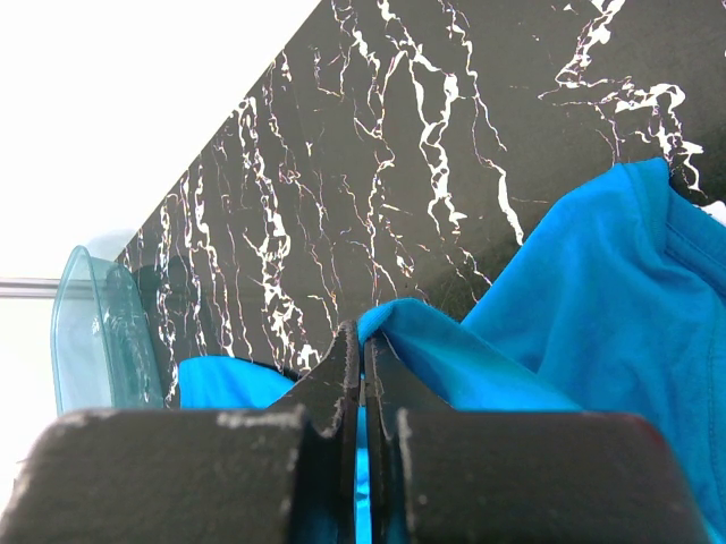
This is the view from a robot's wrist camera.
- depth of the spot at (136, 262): 726 mm.
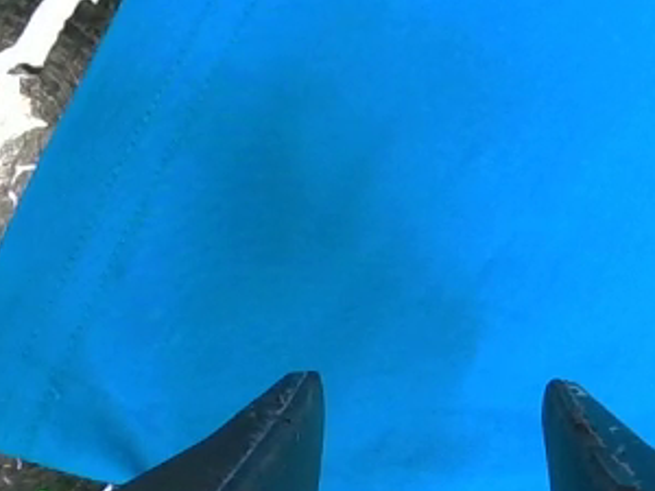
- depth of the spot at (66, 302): 169 mm.
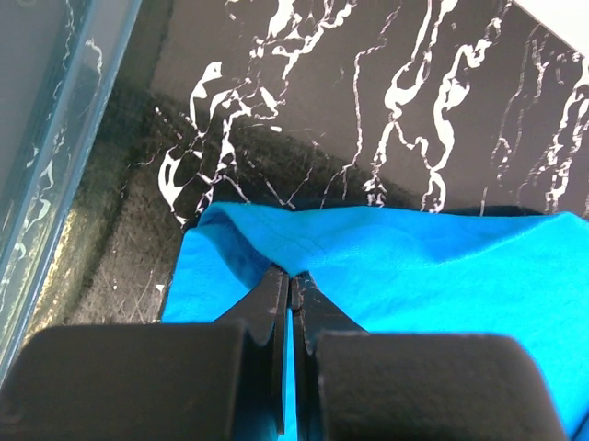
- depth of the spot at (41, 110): 162 mm.
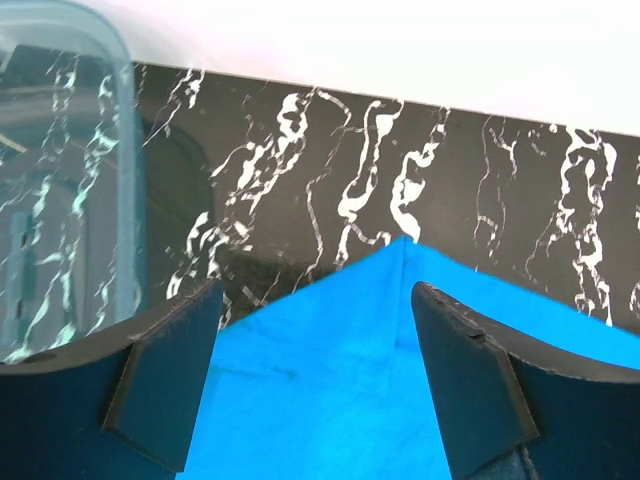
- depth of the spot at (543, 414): 64 mm.
